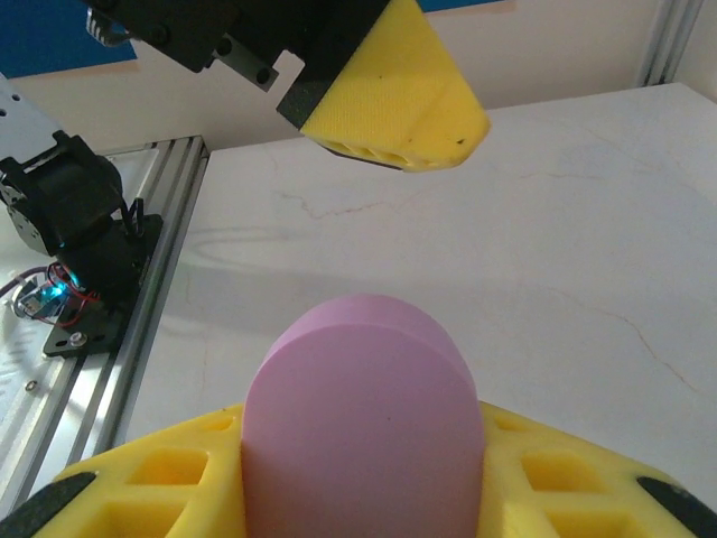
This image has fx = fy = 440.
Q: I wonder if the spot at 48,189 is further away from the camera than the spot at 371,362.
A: yep
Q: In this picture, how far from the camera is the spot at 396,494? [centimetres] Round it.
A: around 7 centimeters
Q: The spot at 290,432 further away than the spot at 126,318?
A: nope
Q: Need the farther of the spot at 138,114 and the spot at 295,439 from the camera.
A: the spot at 138,114
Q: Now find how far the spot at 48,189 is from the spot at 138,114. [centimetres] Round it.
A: around 36 centimeters
